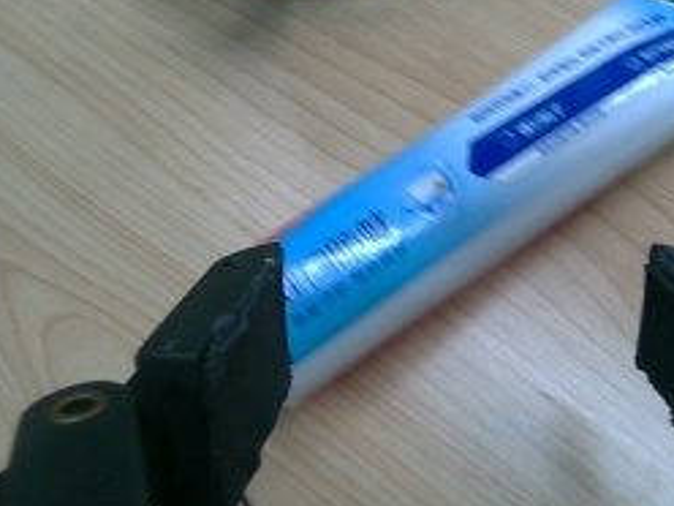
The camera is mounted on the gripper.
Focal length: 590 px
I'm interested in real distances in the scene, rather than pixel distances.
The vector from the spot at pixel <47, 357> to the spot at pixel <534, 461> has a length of 14 centimeters.
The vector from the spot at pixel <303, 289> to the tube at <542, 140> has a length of 7 centimeters.
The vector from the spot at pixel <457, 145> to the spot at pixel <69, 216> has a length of 13 centimeters.
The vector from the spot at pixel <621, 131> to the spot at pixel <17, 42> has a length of 23 centimeters.
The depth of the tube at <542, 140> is 15 centimeters.
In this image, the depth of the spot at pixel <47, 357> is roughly 18 centimeters.
